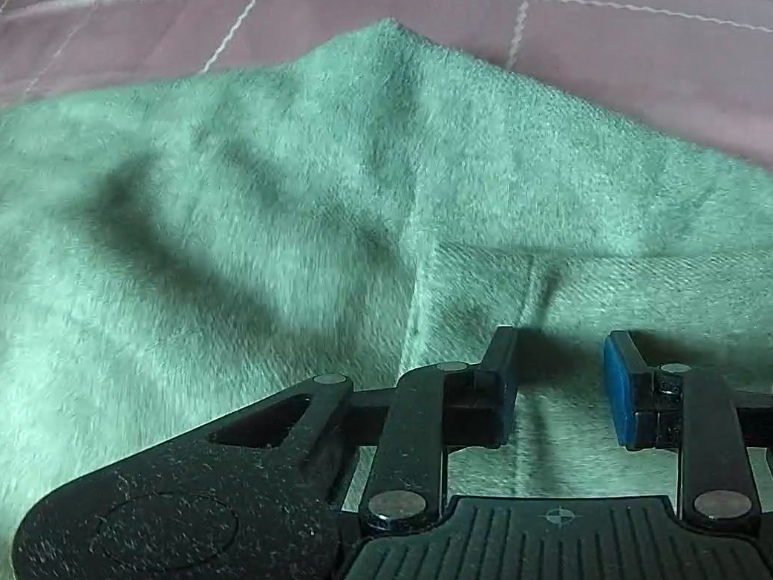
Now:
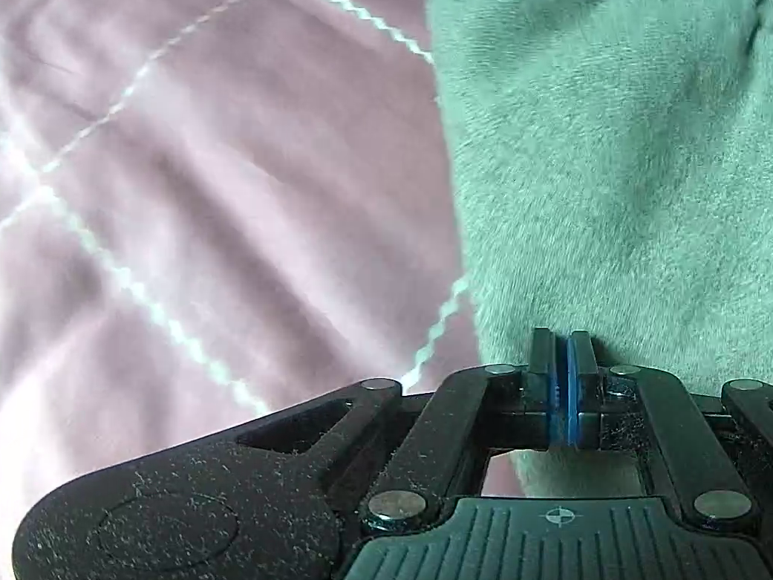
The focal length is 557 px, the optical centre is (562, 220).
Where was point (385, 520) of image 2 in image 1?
on the gripper
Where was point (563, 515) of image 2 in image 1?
on the gripper
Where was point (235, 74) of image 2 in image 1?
out of view
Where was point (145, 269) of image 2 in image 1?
out of view
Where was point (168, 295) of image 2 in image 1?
out of view
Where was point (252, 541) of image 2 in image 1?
on the gripper
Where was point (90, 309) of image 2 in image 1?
out of view
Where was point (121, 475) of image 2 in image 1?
on the gripper
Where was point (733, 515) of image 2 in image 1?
on the gripper
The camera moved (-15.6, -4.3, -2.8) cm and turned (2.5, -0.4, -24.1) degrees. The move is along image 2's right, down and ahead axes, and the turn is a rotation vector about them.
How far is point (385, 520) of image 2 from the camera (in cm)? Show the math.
Match in image 1: it moves with the camera, so can't triangulate
Depth by eye ~ 5.9 cm
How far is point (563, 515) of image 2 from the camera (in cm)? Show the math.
Match in image 1: it moves with the camera, so can't triangulate
Depth by eye ~ 6.2 cm
